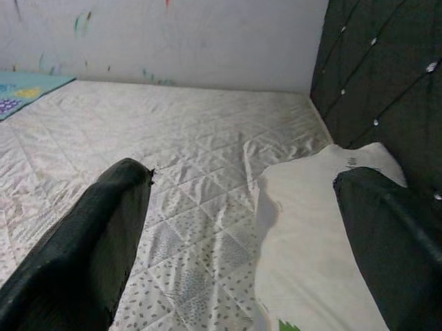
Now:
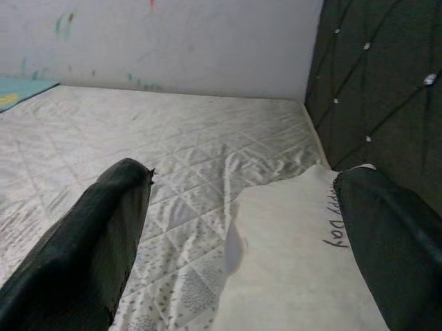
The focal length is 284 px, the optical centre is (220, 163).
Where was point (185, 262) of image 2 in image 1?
[220, 228]
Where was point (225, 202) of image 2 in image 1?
[248, 181]
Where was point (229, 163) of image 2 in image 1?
[247, 148]
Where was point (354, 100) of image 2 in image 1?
[361, 89]
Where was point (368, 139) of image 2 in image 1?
[375, 123]
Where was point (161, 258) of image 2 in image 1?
[199, 225]
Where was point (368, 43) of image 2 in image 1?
[375, 39]
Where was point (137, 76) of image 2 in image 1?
[151, 71]
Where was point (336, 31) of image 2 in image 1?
[342, 29]
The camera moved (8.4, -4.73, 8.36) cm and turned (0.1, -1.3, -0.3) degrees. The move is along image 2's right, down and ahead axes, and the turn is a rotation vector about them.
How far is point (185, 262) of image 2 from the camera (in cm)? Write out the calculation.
Same point in image 1: (220, 228)
Lens distortion: small
Corrected for the turn = (220, 228) rotated by (-0.1, 1.3, 0.3) degrees = (226, 229)
Parallax in x = 226 - 185 = 41 px
Pixels from centre = 226 - 220 = 6 px
Depth = (focal length * move right - pixels from centre * move ahead) / parallax = (284 * 8.4 - 6 * 8.36) / 41 = (2385.6 - 50.16) / 41 = 2335.44 / 41 = 57.0 cm
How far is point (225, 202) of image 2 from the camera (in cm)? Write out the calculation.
Same point in image 1: (248, 181)
Lens distortion: small
Corrected for the turn = (248, 181) rotated by (-0.1, 1.3, 0.3) degrees = (254, 182)
Parallax in x = 254 - 225 = 29 px
Pixels from centre = 254 - 220 = 34 px
Depth = (focal length * move right - pixels from centre * move ahead) / parallax = (284 * 8.4 - 34 * 8.36) / 29 = (2385.6 - 284.24) / 29 = 2101.36 / 29 = 72.5 cm
